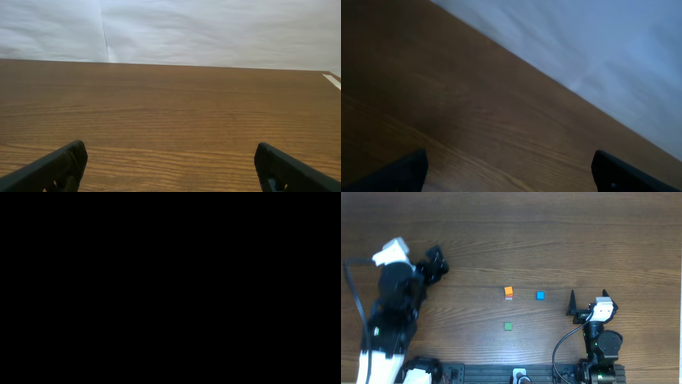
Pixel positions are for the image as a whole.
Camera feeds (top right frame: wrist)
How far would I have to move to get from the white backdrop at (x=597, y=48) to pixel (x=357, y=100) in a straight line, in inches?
23.6 in
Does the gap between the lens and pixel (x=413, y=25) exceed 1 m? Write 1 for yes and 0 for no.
0
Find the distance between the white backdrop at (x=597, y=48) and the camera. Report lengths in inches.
20.0 in
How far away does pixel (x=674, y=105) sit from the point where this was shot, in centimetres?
55.9 cm
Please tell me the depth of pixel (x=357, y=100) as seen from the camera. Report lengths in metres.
0.329 m
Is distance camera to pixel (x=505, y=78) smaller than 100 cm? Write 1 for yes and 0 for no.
1
